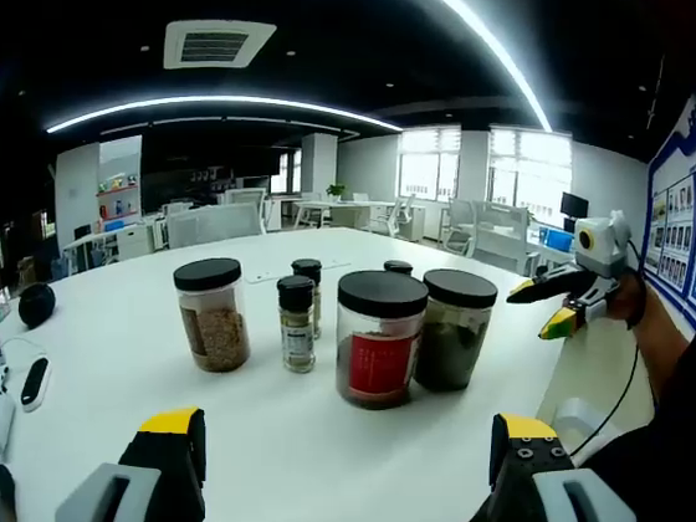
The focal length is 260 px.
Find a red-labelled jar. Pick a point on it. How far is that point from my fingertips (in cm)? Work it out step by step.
Where the fingertips would meet: pixel (334, 397), depth ≈ 12.4 cm
Red-labelled jar: pixel (379, 302), depth ≈ 20.3 cm
Forward = object depth - fingertip depth = 20.3 - 12.4 = 7.9 cm
Right of the fingertips ≈ 3.4 cm
Down from the fingertips ≈ -4.5 cm
Total distance = √(forward² + right² + down²) = √(7.9² + 3.4² + (-4.5)²) = 9.7 cm
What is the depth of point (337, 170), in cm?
655.5
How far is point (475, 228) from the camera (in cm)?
182.7
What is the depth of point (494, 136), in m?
3.37
